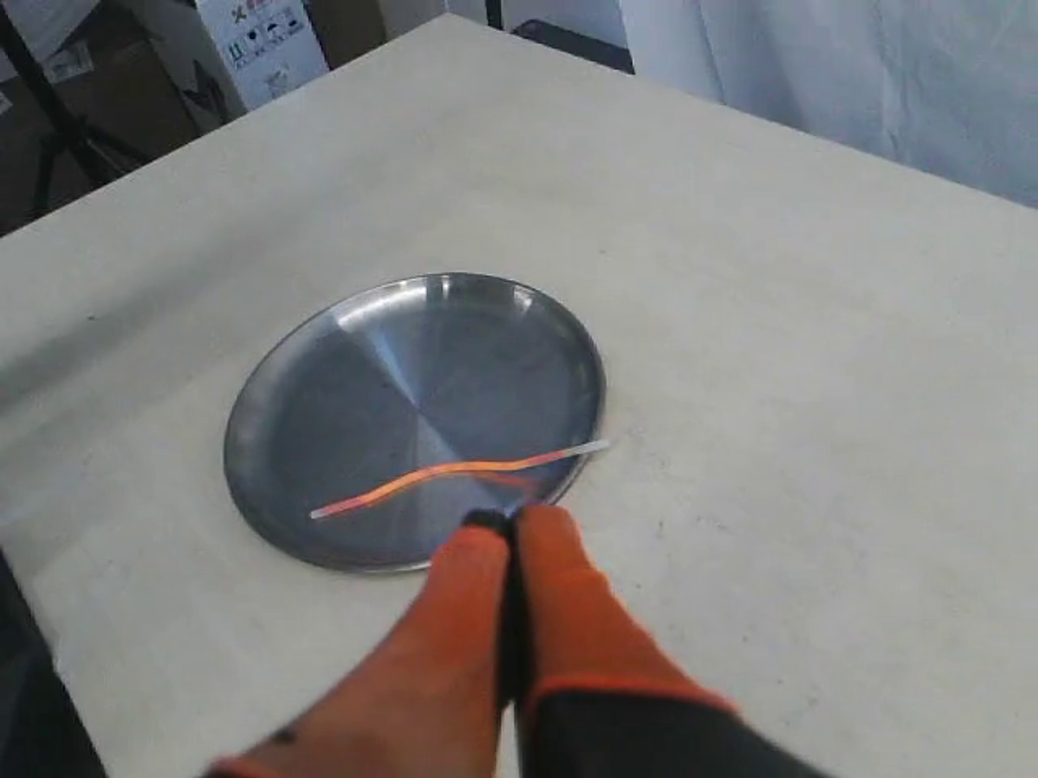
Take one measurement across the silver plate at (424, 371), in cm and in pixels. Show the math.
True span: about 26.3 cm
Opposite edges: (237, 504), (586, 332)
Span in the image = sqrt((586 - 237)^2 + (504 - 332)^2) = 389 px
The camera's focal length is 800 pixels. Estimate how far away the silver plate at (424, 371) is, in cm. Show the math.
Distance = focal length * true span / span in the image = 800 * 26.3 / 389 = 54.1 cm
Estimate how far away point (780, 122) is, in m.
0.969
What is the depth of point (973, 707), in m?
0.380
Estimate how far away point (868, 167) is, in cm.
68.8
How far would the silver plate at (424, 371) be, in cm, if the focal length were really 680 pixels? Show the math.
Distance = focal length * true span / span in the image = 680 * 26.3 / 389 = 46.0 cm
